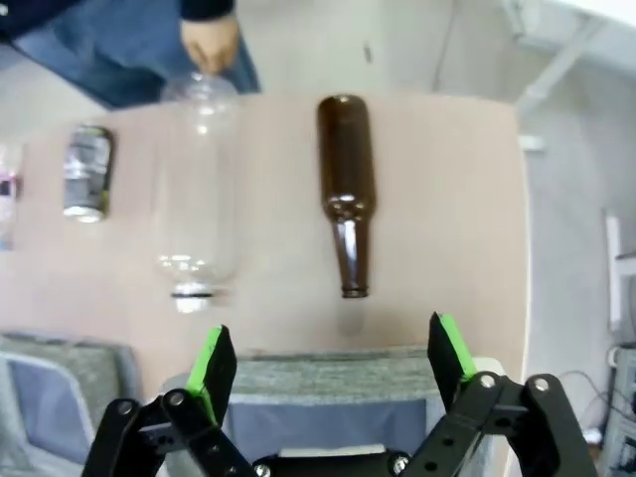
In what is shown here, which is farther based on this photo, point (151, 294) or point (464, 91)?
point (464, 91)

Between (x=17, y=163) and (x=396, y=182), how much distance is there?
1.863ft

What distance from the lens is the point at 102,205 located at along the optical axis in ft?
1.247

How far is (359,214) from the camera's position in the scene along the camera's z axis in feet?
1.070

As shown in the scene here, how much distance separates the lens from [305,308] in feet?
1.195

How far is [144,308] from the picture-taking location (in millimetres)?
380

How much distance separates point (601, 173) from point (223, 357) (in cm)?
162.2

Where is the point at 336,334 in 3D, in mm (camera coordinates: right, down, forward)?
(18, 90, 359)

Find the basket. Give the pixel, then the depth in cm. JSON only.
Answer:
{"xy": [298, 384], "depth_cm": 27.5}

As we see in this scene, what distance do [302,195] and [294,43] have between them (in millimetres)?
1202

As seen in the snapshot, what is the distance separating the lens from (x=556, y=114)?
1.205 m

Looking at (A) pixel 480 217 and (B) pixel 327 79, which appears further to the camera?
(B) pixel 327 79

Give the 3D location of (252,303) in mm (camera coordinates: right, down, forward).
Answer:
(-68, 61, 370)

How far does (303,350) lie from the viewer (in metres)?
0.360

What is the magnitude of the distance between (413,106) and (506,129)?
11.3cm

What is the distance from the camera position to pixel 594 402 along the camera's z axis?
1.039 metres

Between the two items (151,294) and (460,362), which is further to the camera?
(151,294)

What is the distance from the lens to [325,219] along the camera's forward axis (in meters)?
0.372
